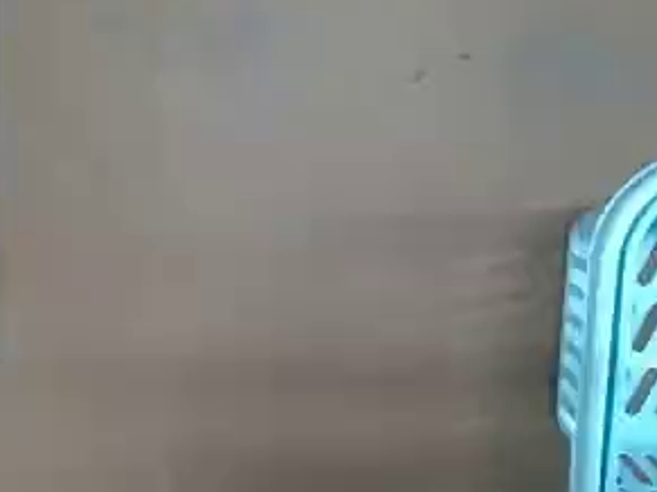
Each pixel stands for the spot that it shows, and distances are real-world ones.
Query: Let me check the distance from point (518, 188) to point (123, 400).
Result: Estimated: 12.6 inches.
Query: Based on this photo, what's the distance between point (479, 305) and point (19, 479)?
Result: The distance is about 14.2 inches.
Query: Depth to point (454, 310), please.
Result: Roughly 24.6 inches.
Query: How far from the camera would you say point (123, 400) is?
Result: Depth: 24.6 inches.
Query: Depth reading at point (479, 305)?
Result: Its depth is about 24.6 inches.
